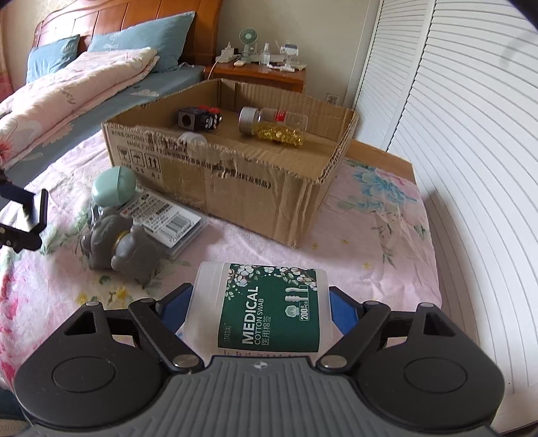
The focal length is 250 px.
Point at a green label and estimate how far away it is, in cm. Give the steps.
Pixel: (269, 307)
Edges: (222, 306), (318, 311)
Apparent size = √((318 − 222)² + (311 − 306)²) = 96 px
Actual size ≈ 4.6 cm
Depth = focal length × actual size ÷ apparent size = 250 × 4.6 ÷ 96 = 12.0 cm
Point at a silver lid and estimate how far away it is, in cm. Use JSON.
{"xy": [249, 116], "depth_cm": 31.8}
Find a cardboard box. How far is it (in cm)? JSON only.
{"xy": [269, 188], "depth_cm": 19.2}
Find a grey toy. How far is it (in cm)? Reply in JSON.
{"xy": [118, 244], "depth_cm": 17.1}
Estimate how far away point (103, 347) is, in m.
0.055
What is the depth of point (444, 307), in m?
0.339
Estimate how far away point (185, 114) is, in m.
0.320
